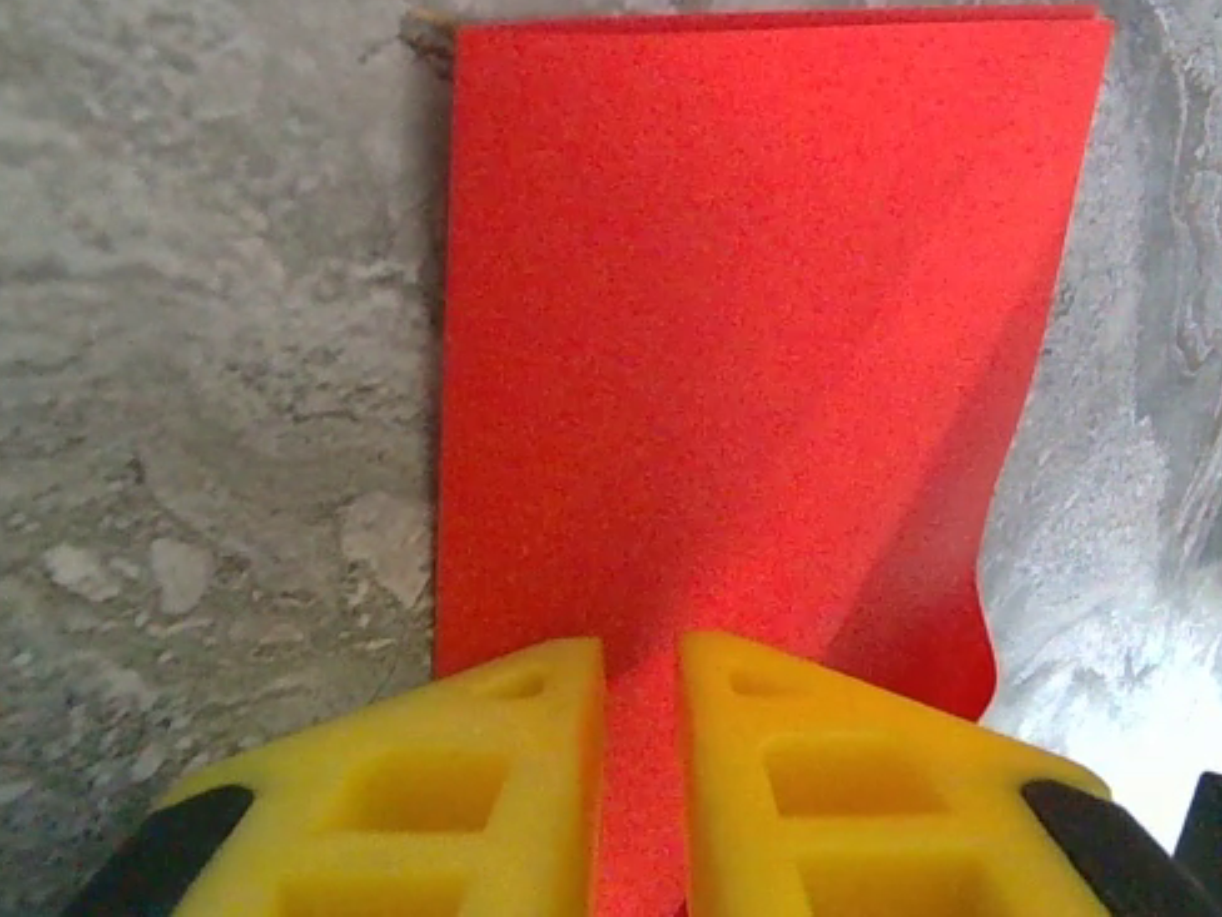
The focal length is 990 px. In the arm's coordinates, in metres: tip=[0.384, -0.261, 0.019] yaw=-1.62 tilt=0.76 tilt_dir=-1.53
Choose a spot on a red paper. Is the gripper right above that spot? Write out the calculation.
Red paper: pixel (757, 241)
Going straight down, the gripper lands at: (614, 675)
Offset right in the picture ≈ 0.015 m
Offset up in the picture ≈ 0.041 m
Picture right, in the arm's axes = (cos(yaw), sin(yaw)) = (cos(-1.62), sin(-1.62)) = (-0.049, -0.999)
Picture up, in the arm's axes = (-sin(yaw), cos(yaw)) = (0.999, -0.049)
Move = offset right · picture right + offset up · picture up = 0.015 · (-0.049, -0.999) + 0.041 · (0.999, -0.049) = (0.040, -0.017) m
Goal = tip + move = (0.384, -0.261) + (0.040, -0.017) = (0.424, -0.278) m
Distance to move = √(0.040² + (-0.017)²) = 0.043 m
Lined up (within 0.02 m)? 0.043 ≥ 0.02, so no
